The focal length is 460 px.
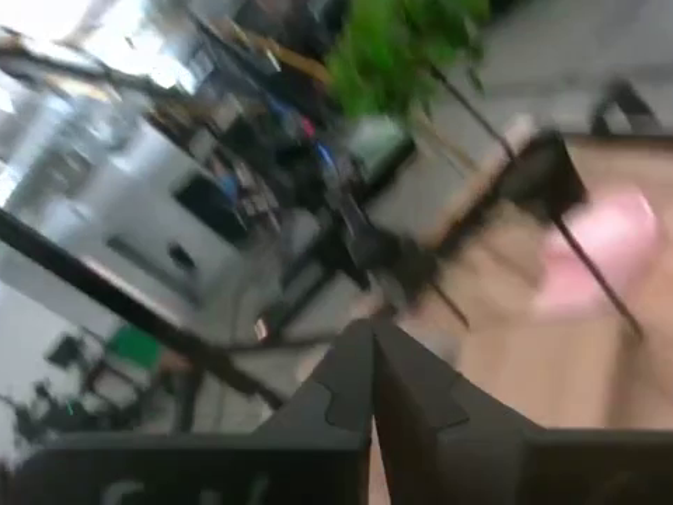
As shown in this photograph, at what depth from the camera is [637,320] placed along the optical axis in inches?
18.86

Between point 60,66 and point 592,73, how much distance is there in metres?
3.46

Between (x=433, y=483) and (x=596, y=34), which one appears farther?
(x=596, y=34)

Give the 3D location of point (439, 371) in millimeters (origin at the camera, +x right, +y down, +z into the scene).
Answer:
(18, 20, 77)

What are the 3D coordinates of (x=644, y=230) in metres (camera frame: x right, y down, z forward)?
(0.350, -0.025, 0.515)

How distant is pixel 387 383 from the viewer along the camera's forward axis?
0.09 meters

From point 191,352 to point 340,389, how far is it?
0.82 meters

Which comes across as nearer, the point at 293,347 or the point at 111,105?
the point at 293,347

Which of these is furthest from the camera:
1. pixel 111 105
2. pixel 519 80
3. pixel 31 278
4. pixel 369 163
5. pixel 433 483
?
pixel 31 278

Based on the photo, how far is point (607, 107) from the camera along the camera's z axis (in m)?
0.72

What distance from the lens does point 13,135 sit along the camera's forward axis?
3.93 m

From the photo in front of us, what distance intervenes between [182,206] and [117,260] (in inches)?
35.45

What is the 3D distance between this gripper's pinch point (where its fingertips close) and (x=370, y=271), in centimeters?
74.2

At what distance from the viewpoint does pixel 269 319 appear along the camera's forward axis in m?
1.29

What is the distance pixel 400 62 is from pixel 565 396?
0.41 m

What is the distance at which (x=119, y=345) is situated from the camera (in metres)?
5.50

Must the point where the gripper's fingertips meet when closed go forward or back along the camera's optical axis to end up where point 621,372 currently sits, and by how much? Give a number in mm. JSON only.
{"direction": "forward", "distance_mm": 346}

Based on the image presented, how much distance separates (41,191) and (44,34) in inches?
69.71

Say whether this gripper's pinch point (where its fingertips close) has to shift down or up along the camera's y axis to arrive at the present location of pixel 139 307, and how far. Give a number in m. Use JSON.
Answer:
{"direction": "down", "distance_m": 0.079}

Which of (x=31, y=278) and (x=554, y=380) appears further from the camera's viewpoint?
(x=31, y=278)

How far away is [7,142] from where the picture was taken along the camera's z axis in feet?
12.89

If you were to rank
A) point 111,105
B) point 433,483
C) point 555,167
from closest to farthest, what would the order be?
point 433,483
point 555,167
point 111,105

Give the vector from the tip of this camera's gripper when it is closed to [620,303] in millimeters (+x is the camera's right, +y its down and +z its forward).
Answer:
(269, 31, 335)

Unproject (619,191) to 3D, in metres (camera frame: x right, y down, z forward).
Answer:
(0.360, -0.078, 0.579)

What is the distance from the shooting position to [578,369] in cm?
44.3

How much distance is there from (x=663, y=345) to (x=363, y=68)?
44.3 centimetres

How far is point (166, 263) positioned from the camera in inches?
201.01
